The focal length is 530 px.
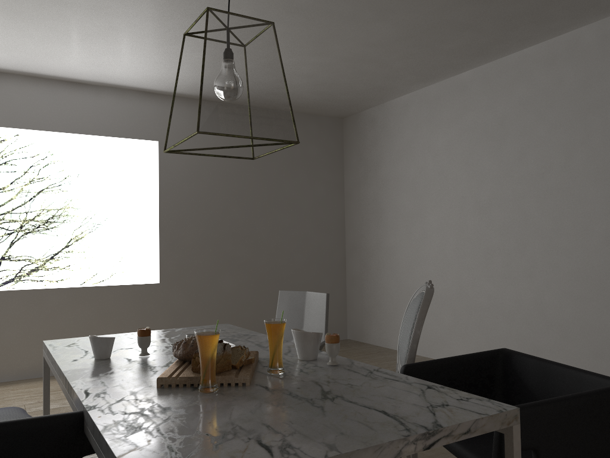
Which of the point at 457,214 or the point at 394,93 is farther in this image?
the point at 394,93

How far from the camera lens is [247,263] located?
5.09 metres

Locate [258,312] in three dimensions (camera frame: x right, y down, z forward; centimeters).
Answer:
(-45, 81, 513)

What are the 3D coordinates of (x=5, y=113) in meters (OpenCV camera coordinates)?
(-2.32, -0.89, 4.09)

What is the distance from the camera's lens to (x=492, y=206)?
403 centimetres

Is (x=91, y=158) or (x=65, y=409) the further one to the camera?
(x=91, y=158)

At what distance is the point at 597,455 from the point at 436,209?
3.29 m

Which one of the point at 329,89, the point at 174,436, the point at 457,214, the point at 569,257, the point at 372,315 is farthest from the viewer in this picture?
the point at 372,315

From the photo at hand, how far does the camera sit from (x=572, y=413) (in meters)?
1.35

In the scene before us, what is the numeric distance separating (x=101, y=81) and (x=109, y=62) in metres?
0.49

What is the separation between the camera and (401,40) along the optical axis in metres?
3.60

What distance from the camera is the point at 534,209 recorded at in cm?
373

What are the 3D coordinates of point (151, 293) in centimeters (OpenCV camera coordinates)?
(-134, 56, 461)

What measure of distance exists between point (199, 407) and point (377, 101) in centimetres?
426

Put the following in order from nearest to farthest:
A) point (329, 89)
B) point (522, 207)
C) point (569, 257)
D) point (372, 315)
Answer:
point (569, 257)
point (522, 207)
point (329, 89)
point (372, 315)

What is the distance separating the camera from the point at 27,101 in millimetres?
4180

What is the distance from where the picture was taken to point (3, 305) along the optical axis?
4036 millimetres

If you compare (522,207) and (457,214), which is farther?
(457,214)

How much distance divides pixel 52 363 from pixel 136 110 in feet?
10.1

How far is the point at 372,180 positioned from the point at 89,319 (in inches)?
114

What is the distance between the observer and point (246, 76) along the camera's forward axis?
1465 mm

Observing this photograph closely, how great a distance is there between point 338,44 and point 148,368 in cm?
269

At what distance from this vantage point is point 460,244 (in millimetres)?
4308
